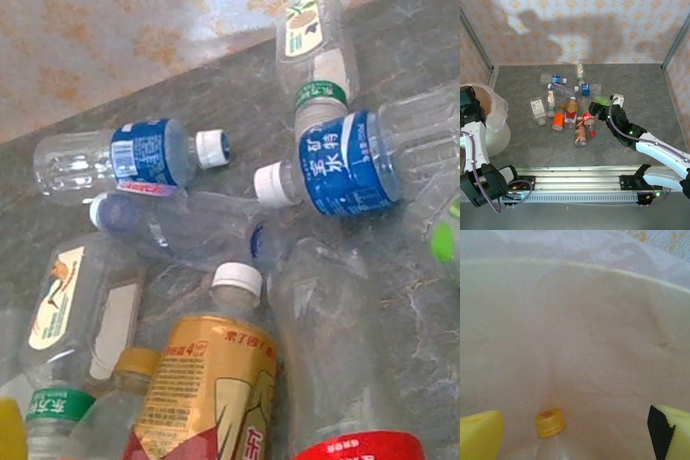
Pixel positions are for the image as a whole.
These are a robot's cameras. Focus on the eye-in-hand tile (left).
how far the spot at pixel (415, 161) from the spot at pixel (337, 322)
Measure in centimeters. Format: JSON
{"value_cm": 10.7}
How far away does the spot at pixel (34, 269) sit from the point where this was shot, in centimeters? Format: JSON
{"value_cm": 55.3}
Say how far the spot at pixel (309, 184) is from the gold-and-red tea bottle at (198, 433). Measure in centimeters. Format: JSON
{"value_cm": 15.9}
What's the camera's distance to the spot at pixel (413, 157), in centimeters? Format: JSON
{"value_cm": 31.8}
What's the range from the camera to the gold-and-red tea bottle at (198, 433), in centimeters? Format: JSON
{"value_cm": 28.2}
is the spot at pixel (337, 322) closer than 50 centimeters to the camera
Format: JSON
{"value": true}
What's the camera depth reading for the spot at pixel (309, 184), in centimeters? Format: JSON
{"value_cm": 35.2}
